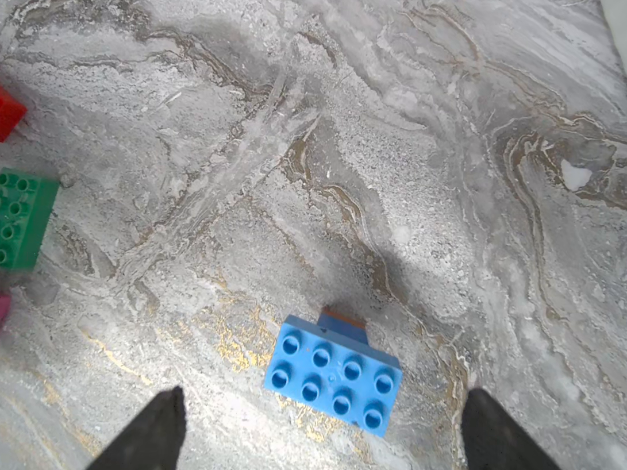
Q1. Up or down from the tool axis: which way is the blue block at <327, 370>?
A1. Down.

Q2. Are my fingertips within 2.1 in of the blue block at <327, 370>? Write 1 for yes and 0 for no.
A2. 0

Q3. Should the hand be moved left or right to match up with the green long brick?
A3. Left.

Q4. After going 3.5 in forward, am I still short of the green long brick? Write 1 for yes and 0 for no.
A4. 1

